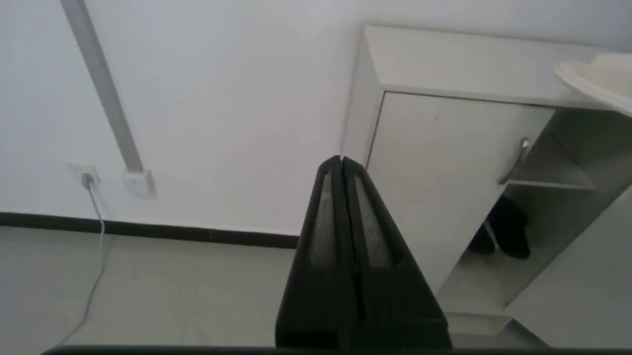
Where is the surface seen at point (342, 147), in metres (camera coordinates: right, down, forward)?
(0.071, -0.082, 0.801)

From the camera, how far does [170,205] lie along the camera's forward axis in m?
0.984

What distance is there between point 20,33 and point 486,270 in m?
1.279

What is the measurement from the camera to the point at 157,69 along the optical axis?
702mm

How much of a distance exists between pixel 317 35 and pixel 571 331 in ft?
2.878

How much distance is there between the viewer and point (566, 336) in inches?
29.89

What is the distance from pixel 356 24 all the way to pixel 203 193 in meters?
0.615

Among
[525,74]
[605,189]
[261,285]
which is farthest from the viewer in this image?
[261,285]

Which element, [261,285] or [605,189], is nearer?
[605,189]

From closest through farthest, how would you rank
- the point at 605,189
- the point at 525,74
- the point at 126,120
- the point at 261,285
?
the point at 525,74, the point at 605,189, the point at 126,120, the point at 261,285

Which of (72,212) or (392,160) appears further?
(72,212)

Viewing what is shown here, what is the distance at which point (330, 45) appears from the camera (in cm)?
65.6

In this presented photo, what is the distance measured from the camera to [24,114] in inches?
31.32

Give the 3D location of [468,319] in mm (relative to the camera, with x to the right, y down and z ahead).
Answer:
(461, 412, 953)

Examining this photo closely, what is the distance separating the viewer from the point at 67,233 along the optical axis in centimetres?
106.8

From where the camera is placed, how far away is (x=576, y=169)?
0.671 m

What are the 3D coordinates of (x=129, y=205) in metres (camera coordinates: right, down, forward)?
(-0.561, 0.077, 0.991)

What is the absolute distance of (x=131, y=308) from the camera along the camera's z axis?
0.920 meters

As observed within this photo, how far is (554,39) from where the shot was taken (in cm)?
64.0

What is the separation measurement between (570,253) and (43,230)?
148.4cm

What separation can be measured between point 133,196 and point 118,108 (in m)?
0.308

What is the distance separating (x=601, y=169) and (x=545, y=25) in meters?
0.302

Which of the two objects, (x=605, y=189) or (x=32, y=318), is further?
(x=32, y=318)
